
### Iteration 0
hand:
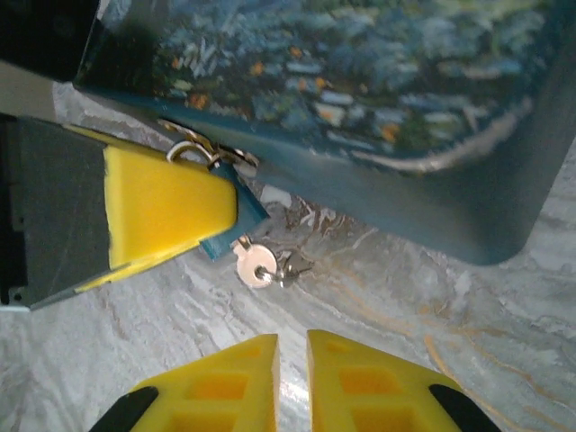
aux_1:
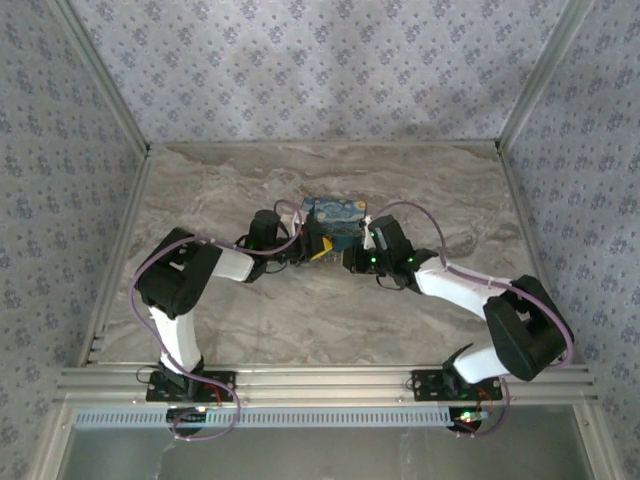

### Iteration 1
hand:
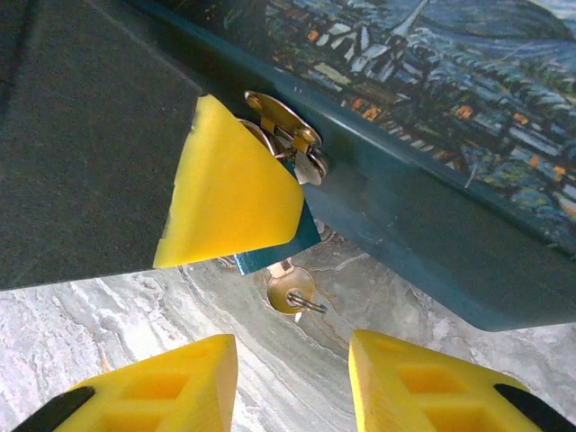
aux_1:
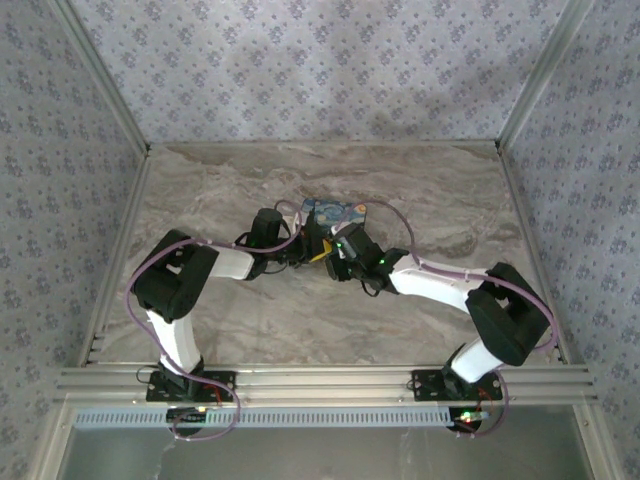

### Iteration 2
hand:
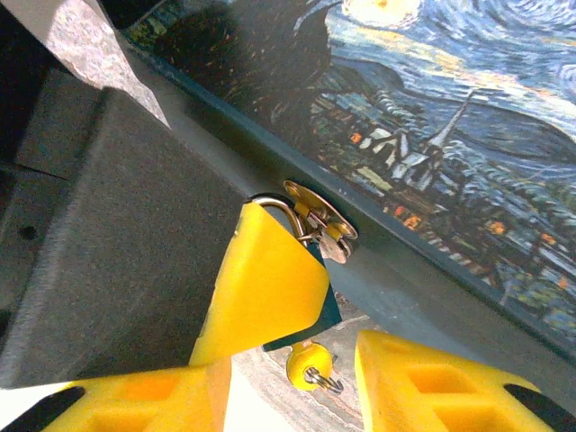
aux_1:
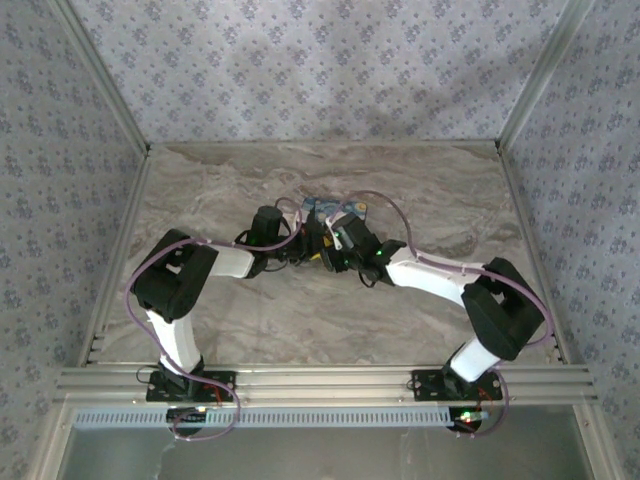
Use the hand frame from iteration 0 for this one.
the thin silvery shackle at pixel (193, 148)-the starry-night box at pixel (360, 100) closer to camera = starry-night box
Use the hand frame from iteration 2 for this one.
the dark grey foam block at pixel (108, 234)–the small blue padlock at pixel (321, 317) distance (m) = 0.062
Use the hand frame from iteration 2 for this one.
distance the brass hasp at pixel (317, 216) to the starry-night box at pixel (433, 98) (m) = 0.042
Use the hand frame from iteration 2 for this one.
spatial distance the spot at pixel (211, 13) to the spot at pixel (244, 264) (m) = 0.081
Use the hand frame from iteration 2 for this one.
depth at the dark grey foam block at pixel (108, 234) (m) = 0.058
